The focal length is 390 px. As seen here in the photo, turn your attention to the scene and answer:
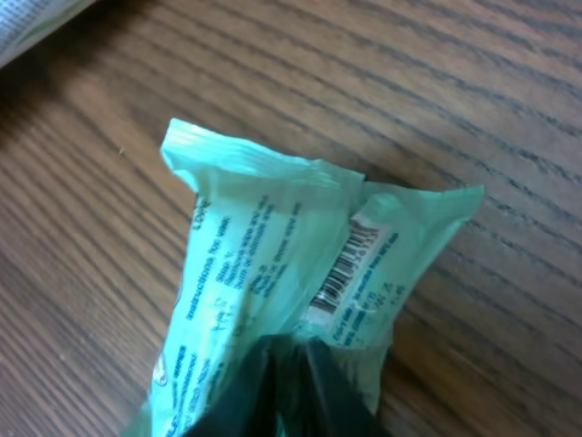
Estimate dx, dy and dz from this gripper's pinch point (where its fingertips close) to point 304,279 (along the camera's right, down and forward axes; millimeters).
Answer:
(5, -19, 1)

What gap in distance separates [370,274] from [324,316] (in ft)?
0.050

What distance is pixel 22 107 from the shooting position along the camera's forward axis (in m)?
0.143

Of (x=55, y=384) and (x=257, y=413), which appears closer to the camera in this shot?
(x=257, y=413)

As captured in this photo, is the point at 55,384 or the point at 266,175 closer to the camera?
the point at 266,175

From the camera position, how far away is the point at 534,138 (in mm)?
103

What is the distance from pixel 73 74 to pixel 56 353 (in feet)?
0.327

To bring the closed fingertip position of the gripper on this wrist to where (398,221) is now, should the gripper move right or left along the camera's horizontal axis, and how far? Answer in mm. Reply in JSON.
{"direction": "right", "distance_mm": 29}

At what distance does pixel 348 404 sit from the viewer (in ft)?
0.207

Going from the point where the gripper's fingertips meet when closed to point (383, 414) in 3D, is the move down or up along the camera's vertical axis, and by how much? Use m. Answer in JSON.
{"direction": "down", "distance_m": 0.021}

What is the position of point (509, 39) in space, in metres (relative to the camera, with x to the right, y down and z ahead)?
(0.058, -0.048, 0.104)

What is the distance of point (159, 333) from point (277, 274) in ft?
0.193

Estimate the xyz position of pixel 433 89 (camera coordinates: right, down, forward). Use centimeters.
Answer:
(3.9, -3.6, 10.9)

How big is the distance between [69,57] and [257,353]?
125 mm

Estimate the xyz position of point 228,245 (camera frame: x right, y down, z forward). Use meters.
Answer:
(-0.014, 0.006, 0.091)

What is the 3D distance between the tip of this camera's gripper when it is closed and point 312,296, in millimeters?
17

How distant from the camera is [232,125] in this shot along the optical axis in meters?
0.123

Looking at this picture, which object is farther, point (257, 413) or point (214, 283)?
point (214, 283)

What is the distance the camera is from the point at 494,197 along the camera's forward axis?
0.105m

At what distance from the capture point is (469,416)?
0.349ft

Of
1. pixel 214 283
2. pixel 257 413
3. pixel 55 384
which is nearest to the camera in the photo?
pixel 257 413

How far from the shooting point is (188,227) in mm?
127

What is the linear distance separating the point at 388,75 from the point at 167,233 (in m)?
0.084

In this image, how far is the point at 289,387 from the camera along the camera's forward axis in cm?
9.1

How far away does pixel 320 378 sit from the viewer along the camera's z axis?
0.072 metres

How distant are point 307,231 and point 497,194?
53mm

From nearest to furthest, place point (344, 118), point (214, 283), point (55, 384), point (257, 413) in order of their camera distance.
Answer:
point (257, 413), point (214, 283), point (344, 118), point (55, 384)
